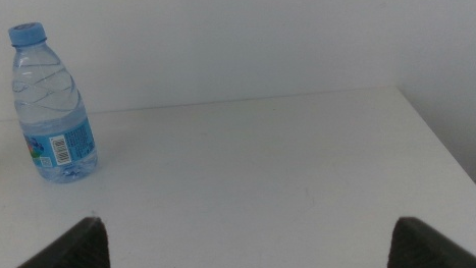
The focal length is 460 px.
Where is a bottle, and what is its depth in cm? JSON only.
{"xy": [48, 103], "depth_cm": 45.9}
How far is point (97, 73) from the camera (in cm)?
64.4
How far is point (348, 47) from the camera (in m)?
0.619
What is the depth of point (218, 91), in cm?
65.3
